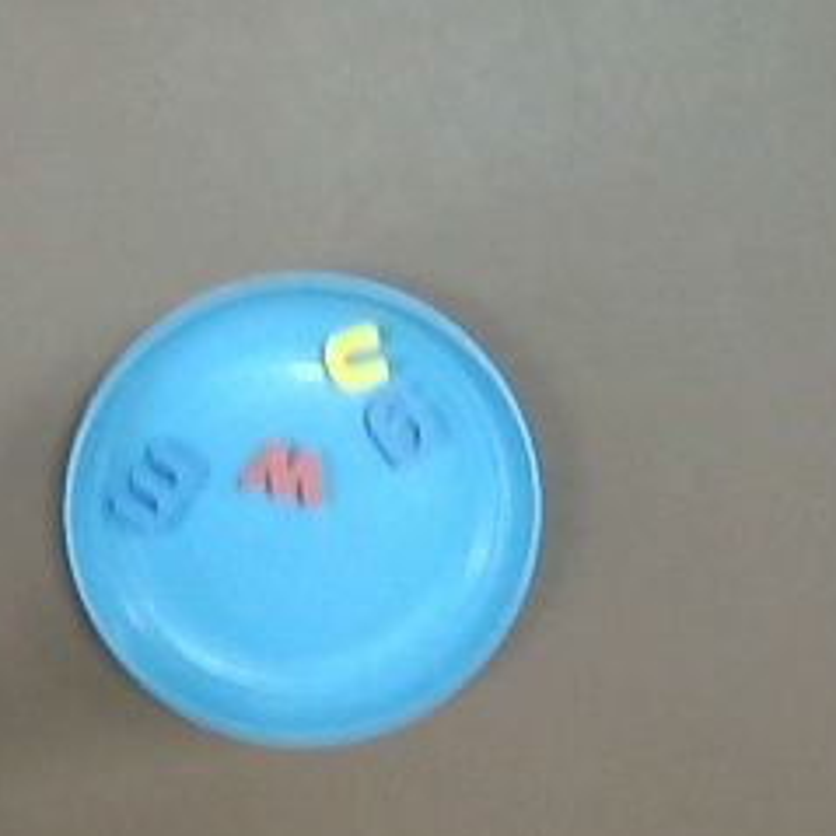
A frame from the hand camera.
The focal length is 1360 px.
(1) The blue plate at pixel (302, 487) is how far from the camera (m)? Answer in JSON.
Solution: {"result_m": 0.580}
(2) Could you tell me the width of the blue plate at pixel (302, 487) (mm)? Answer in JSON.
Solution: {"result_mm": 198}
